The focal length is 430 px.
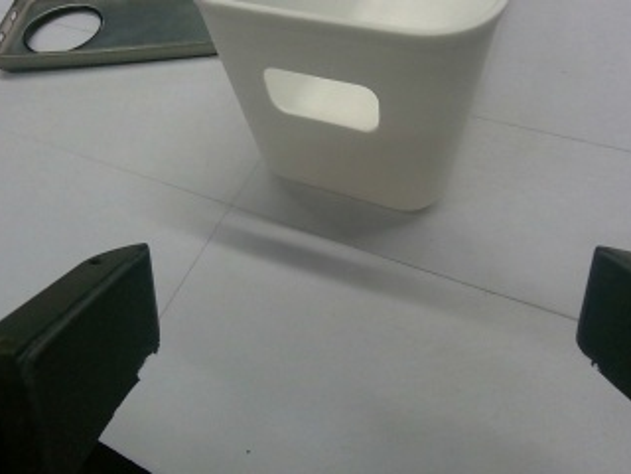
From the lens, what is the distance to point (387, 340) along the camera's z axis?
16.7 centimetres

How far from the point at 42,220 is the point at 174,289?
0.281ft

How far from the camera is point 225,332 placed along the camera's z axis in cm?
17.6

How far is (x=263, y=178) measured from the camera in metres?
0.214

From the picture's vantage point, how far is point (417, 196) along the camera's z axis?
0.178 m

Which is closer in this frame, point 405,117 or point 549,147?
point 405,117

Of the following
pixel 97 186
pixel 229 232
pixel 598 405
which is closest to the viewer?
pixel 598 405

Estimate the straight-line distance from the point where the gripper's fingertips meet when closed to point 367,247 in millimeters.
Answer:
77

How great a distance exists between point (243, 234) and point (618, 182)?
17.3cm

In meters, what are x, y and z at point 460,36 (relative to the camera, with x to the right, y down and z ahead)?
(0.037, -0.051, 0.108)

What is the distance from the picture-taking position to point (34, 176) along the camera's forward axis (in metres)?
0.232

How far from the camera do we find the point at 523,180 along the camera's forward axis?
19.7cm

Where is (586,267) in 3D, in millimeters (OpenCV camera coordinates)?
(112, 13, 173)

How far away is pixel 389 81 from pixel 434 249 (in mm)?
83

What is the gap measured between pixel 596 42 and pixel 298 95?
0.566 feet

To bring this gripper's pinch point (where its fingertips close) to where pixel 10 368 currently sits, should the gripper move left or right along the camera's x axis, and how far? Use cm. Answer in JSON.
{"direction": "left", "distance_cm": 5.1}

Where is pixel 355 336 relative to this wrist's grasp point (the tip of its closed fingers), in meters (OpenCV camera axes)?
(0.004, 0.033, 0.057)

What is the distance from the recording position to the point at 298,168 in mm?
193

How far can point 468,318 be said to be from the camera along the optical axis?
0.168m

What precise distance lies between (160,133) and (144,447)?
157 mm

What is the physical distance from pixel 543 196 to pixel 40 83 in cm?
29.8

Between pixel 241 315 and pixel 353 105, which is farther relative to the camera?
pixel 353 105

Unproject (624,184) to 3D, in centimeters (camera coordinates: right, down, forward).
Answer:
(14.1, -2.4, 19.1)

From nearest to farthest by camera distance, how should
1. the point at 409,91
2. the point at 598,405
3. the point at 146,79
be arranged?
the point at 409,91 → the point at 598,405 → the point at 146,79

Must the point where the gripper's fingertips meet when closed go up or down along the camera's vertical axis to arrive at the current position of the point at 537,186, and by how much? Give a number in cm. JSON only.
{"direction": "up", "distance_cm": 3.0}

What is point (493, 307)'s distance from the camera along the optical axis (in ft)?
0.555

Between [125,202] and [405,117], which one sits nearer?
[405,117]
